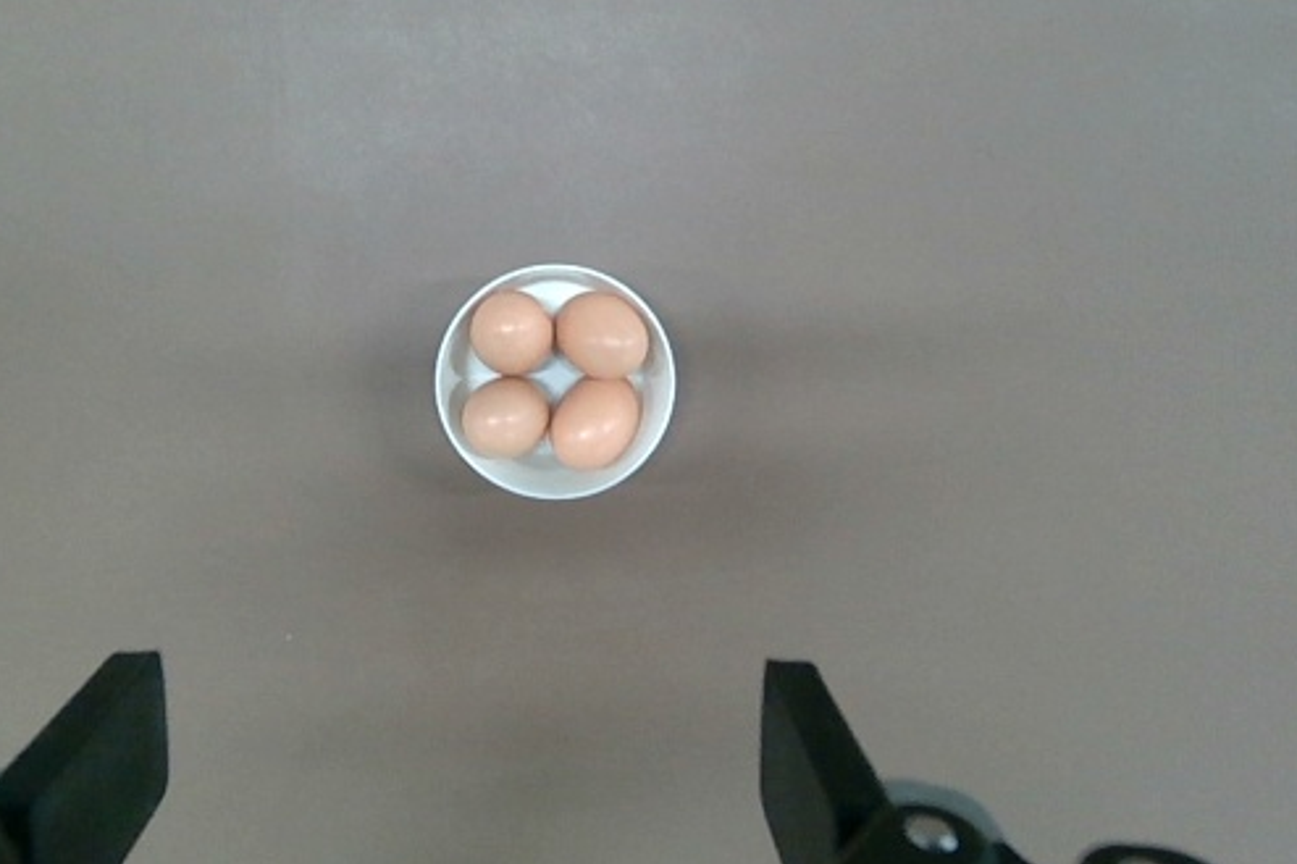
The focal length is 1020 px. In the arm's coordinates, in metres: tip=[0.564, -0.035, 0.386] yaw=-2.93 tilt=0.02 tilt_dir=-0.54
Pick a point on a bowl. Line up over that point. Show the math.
Bowl: pixel (536, 476)
Where the gripper would land: (519, 359)
Error right in the picture ≈ 0.007 m
Error up in the picture ≈ -0.062 m
Picture right, in the arm's axes = (cos(yaw), sin(yaw)) = (cos(-2.93), sin(-2.93)) = (-0.978, -0.210)
Picture up, in the arm's axes = (-sin(yaw), cos(yaw)) = (0.210, -0.978)
Move = error right × picture right + error up × picture up = 0.007 × (-0.978, -0.210) + (-0.062) × (0.210, -0.978) = (-0.020, 0.059) m
New position = tip + move = (0.564, -0.035) + (-0.020, 0.059) = (0.544, 0.024) m
Length of the move = √((-0.020)² + 0.059²) = 0.062 m
Lined up before the move (within 0.02 m)? 0.062 ≥ 0.02, so no
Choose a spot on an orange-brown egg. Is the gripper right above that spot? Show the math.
Orange-brown egg: pixel (508, 413)
Where the gripper would land: (519, 359)
Error right in the picture ≈ -0.007 m
Error up in the picture ≈ -0.027 m
Picture right, in the arm's axes = (cos(yaw), sin(yaw)) = (cos(-2.93), sin(-2.93)) = (-0.978, -0.210)
Picture up, in the arm's axes = (-sin(yaw), cos(yaw)) = (0.210, -0.978)
Move = error right × picture right + error up × picture up = -0.007 × (-0.978, -0.210) + (-0.027) × (0.210, -0.978) = (0.001, 0.028) m
New position = tip + move = (0.564, -0.035) + (0.001, 0.028) = (0.565, -0.007) m
Length of the move = √(0.001² + 0.028²) = 0.028 m
Lined up (within 0.02 m)? 0.028 ≥ 0.02, so no
